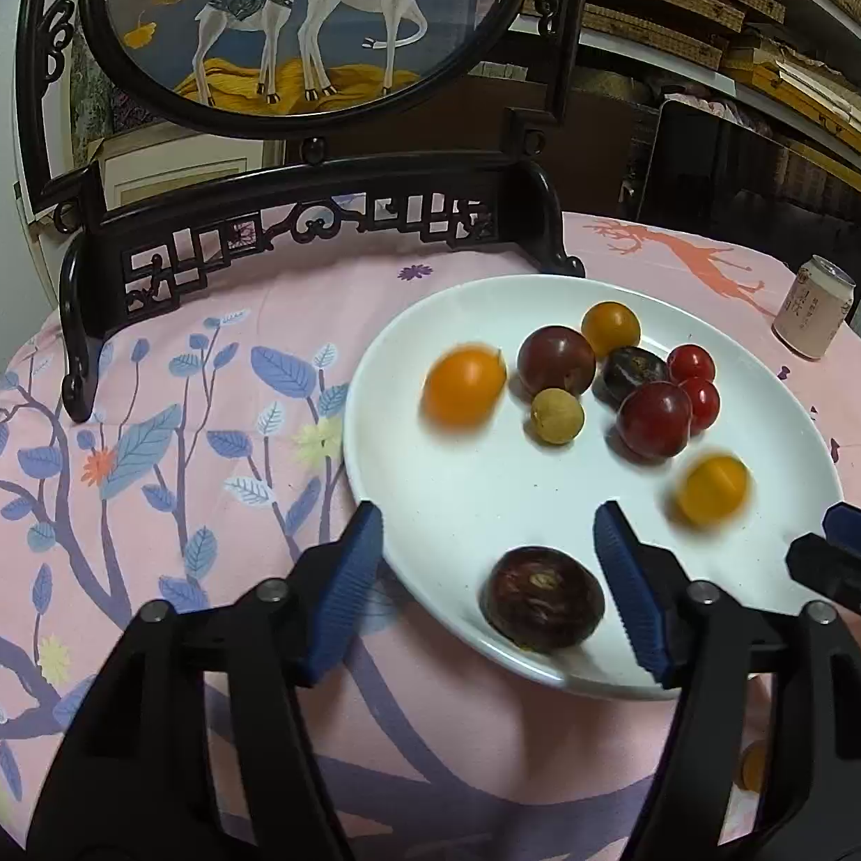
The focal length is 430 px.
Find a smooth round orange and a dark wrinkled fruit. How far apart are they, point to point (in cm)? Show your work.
Smooth round orange: at (464, 384), depth ≈ 18.7 cm
Dark wrinkled fruit: at (542, 598), depth ≈ 11.9 cm
Gap across the image ≈ 7.2 cm
Depth gap = 18.7 - 11.9 = 6.8 cm
Distance = sqrt(gap across the image^2 + depth gap^2) = sqrt(7.2^2 + 6.8^2) = 9.9 cm
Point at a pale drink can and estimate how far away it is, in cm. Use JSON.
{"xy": [817, 306], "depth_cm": 30.2}
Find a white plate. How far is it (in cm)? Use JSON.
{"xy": [457, 503], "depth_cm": 17.5}
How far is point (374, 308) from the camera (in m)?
0.278
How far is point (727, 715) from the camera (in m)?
0.042
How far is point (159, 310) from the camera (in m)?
0.237
